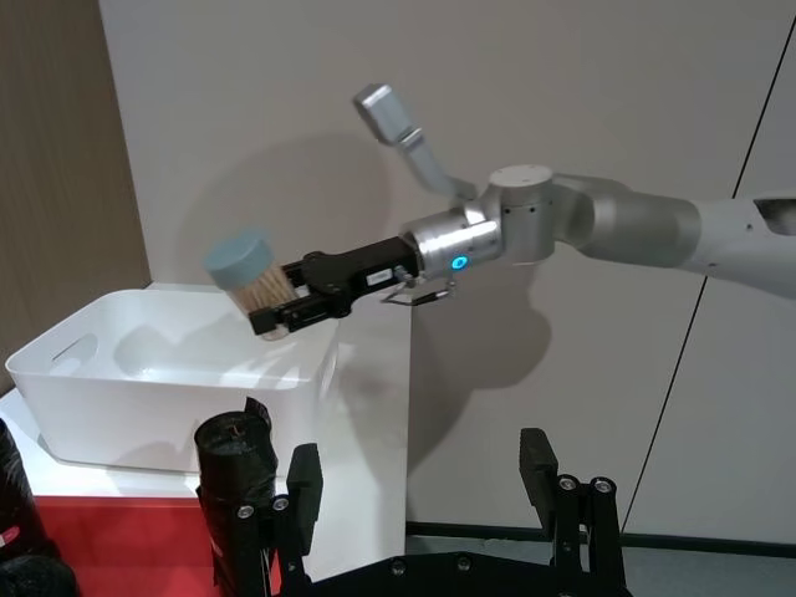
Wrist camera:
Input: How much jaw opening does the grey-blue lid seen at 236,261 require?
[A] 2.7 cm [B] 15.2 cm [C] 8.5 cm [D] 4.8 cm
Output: [D] 4.8 cm
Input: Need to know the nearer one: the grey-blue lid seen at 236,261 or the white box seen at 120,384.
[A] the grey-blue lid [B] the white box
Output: [A] the grey-blue lid
